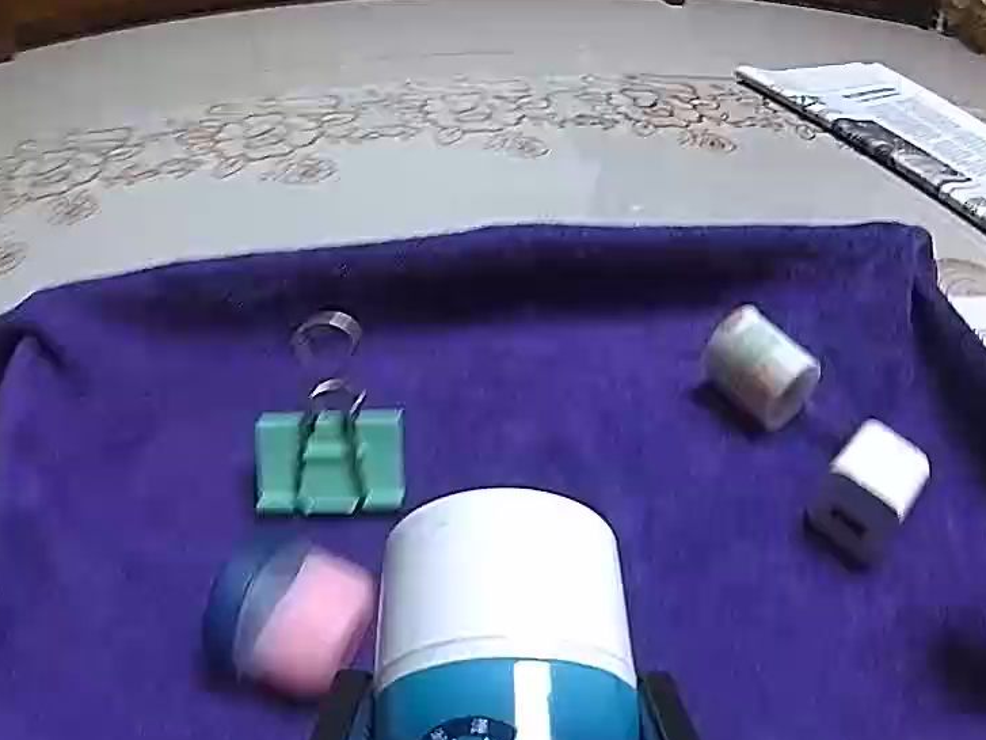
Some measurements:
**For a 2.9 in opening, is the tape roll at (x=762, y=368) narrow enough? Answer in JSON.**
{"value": true}

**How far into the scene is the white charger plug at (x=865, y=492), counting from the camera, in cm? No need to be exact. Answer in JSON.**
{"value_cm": 23}

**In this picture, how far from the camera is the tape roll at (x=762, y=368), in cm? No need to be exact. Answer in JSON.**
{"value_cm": 26}

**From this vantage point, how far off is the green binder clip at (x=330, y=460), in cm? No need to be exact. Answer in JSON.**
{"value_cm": 23}

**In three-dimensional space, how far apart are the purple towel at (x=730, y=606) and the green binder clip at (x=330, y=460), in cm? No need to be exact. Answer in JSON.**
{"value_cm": 12}

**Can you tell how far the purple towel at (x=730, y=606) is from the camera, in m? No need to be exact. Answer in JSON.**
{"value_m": 0.23}

